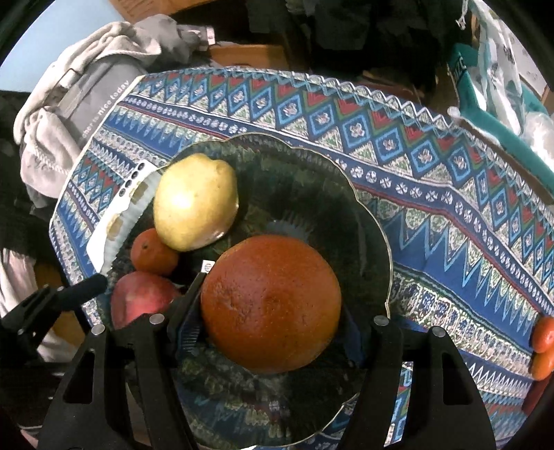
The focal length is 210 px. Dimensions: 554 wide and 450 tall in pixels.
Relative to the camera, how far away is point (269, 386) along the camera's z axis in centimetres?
13.6

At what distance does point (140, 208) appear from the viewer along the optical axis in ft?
0.730

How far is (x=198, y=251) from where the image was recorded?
190 millimetres

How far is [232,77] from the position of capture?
0.231 meters

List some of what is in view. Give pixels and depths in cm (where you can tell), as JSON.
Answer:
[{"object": "dark patterned glass plate", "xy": [367, 222]}, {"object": "yellow pear", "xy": [196, 201], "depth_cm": 14.2}, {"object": "red apple", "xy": [142, 298], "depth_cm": 12.9}, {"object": "small tangerine", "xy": [152, 251], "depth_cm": 16.1}, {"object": "large orange", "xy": [270, 301], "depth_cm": 7.5}]

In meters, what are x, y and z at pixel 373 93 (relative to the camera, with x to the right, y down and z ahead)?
(0.109, -0.135, 0.172)

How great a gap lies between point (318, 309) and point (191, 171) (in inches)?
4.83

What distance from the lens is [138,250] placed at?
16.0 centimetres

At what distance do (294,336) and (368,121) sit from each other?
19.4cm

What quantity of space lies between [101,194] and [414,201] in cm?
40.4

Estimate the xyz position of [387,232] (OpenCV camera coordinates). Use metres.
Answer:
(0.090, 0.006, 0.143)

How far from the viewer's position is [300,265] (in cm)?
8.1

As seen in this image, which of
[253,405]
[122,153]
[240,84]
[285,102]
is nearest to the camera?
[253,405]

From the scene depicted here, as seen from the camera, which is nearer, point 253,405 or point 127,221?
point 253,405

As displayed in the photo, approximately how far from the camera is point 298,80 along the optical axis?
20.1 centimetres

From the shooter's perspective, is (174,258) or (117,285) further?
(174,258)

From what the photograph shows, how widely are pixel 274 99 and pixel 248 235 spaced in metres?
0.151

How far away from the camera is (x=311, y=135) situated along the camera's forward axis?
0.629 feet
